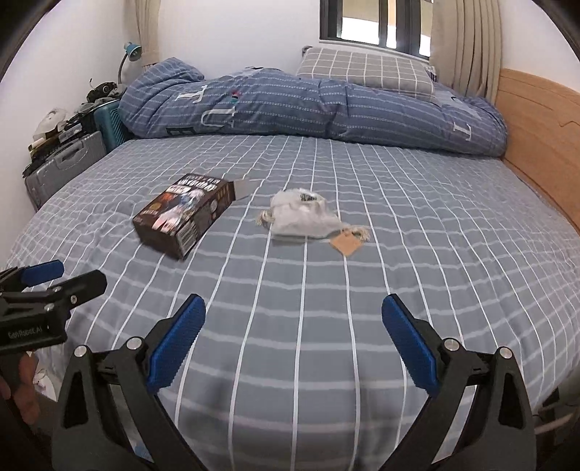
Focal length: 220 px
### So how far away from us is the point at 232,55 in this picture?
~89.8 cm

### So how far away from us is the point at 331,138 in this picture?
~74.0 cm

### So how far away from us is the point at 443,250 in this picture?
~29.3 cm

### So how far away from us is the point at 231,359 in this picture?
~16.8 cm

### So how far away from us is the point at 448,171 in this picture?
~59.2 cm

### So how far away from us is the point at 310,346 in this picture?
~18.2 cm

